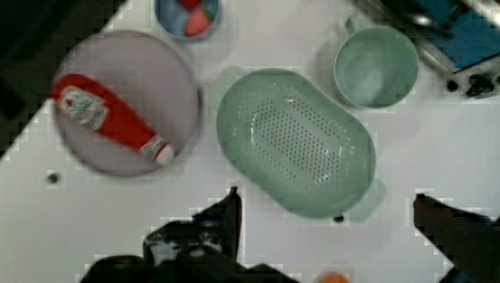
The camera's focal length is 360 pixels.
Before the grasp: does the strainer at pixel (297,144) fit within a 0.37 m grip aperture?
Yes
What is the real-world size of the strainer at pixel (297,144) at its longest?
Somewhere around 25.9 cm.
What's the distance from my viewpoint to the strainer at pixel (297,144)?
Somewhere near 55.3 cm.
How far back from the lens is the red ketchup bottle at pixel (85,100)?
Maybe 51.4 cm.
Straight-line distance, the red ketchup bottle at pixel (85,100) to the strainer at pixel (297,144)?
They're about 31.2 cm apart.
